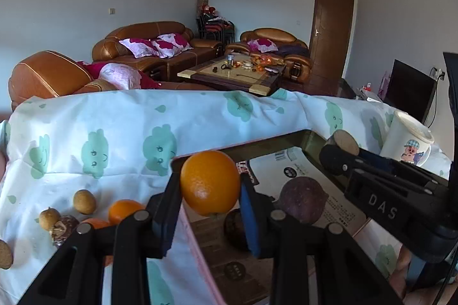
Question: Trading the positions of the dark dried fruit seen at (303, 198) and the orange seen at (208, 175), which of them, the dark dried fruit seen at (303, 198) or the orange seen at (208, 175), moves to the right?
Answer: The orange

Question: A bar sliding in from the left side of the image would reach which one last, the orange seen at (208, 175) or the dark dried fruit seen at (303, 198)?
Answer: The dark dried fruit

